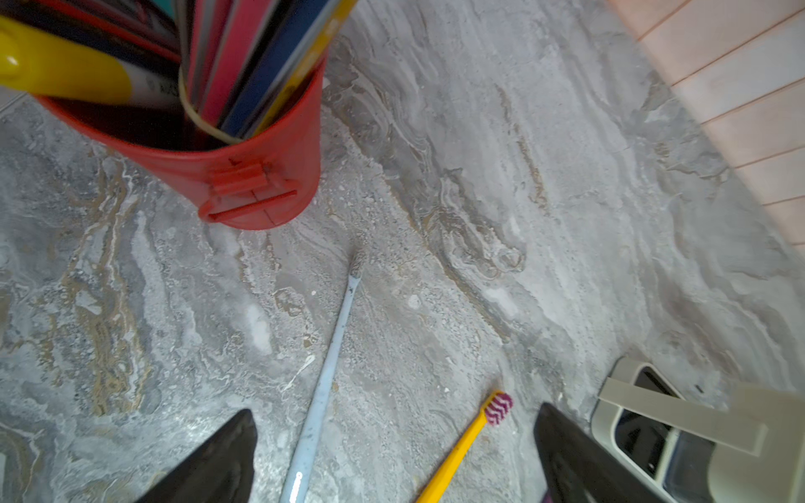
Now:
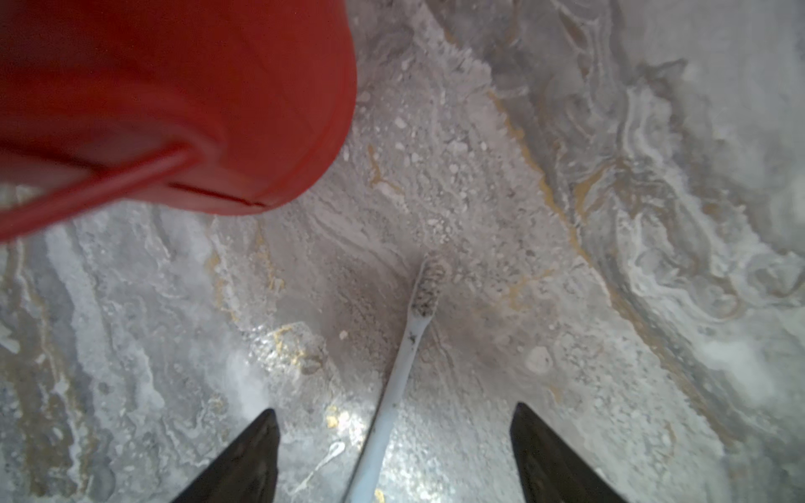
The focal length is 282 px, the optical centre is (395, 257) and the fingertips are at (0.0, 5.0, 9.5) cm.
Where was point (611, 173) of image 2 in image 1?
[438, 213]
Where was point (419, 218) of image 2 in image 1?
[352, 232]
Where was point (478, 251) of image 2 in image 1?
[381, 248]
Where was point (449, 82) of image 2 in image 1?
[364, 171]
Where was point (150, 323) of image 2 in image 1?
[197, 291]
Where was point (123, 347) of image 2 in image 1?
[176, 306]
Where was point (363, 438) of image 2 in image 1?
[325, 352]
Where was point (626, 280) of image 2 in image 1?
[449, 261]
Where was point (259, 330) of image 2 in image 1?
[265, 292]
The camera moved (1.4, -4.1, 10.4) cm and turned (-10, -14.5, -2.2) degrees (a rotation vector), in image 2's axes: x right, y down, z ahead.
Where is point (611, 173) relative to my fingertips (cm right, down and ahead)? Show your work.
Same point in image 1: (438, 213)
Lens distortion: small
Corrected for the turn = (438, 213) rotated by (10, 14.5, 2.2) degrees = (523, 158)
Parallax in x = 523 - 611 = -88 px
Pixels from centre = 523 - 395 = 128 px
Depth = (focal length * move right - pixels from centre * move ahead) / parallax = (282 * 1.4 - 128 * 10.4) / (-88) = (394.8 - 1331.2) / (-88) = -936.4 / (-88) = 10.6 cm
Right of the camera ~ 8.2 cm
Down from the camera ~ -3.0 cm
Offset = (right, down, depth) - fingertips = (8.2, -3.0, 10.6) - (0.0, 5.0, 9.5) = (8.2, -8.0, 1.1) cm
Between the fingers? no
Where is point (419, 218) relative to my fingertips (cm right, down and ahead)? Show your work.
Same point in image 1: (352, 232)
Lens distortion: small
Corrected for the turn = (352, 232) rotated by (10, 14.5, 2.2) degrees = (426, 181)
Parallax in y = 181 - 218 = -37 px
Pixels from centre = 181 - 257 = -76 px
Depth = (focal length * move down - pixels from centre * move ahead) / parallax = (282 * (-4.1) - (-76) * 10.4) / (-37) = (-1156.2 - (-790.4)) / (-37) = -365.8 / (-37) = 9.9 cm
Right of the camera = (x - centre x) * depth / focal length = (419 - 395) * 9.9 / 282 = 0.8 cm
Down from the camera = (y - centre y) * depth / focal length = (218 - 257) * 9.9 / 282 = -1.4 cm
Offset = (right, down, depth) - fingertips = (0.8, -1.4, 9.9) - (0.0, 5.0, 9.5) = (0.8, -6.4, 0.4) cm
Between the fingers? no
